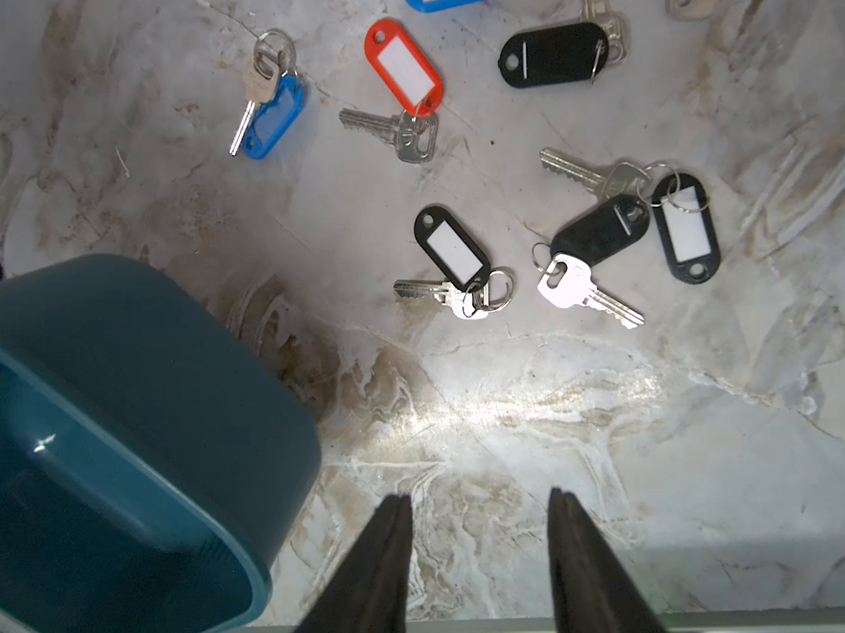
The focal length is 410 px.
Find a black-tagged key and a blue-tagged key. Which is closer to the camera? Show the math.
Black-tagged key: pixel (552, 55), depth ≈ 18.1 cm
Blue-tagged key: pixel (278, 113), depth ≈ 21.2 cm
Compare the depths: 18.1 < 21.2
Closer: black-tagged key
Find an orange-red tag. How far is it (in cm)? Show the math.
Pixel: (395, 55)
Edges: (372, 25), (434, 110)
Apparent span = √((434 - 372)² + (110 - 25)²) = 105 px
True span ≈ 4.9 cm
Distance from the camera = focal length × true span / apparent span = 410 × 4.9 / 105 = 19.1 cm
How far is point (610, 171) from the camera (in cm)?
18.9
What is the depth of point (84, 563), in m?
0.239
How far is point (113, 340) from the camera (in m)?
0.151
